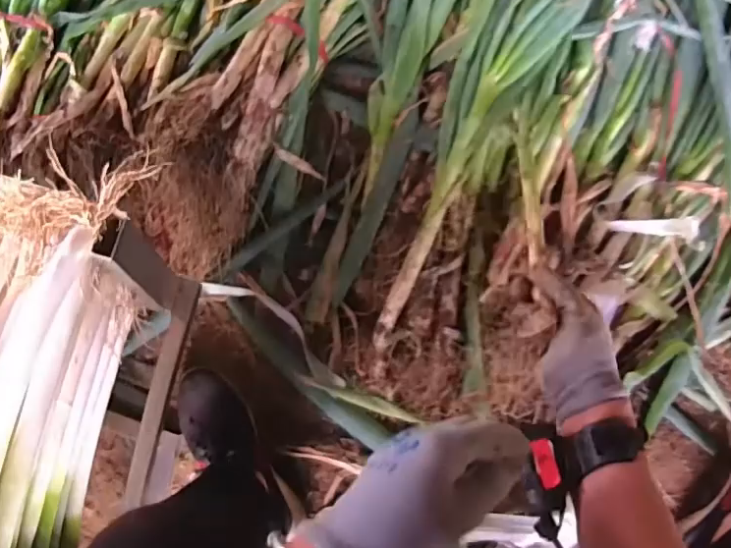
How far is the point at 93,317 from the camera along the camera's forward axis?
481mm

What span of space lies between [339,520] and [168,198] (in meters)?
0.540

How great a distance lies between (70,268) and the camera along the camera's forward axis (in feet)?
1.386

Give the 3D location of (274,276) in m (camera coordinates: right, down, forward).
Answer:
(-0.115, 0.004, 0.762)

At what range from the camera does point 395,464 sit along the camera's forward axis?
313 mm

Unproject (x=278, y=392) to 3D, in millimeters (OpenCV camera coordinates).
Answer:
(-110, 148, 738)

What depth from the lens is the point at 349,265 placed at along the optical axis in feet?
2.458

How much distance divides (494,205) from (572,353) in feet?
1.120

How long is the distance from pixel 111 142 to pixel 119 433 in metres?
0.379

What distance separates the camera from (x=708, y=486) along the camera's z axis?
68.5cm

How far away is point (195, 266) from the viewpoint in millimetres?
722

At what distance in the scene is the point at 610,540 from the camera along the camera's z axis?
0.358 m

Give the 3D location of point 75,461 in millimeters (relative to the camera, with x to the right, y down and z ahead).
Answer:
(-272, 178, 497)

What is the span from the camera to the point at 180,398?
2.329 feet

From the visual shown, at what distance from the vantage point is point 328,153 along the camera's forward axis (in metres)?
0.788

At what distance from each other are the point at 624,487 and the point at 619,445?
3.2 cm
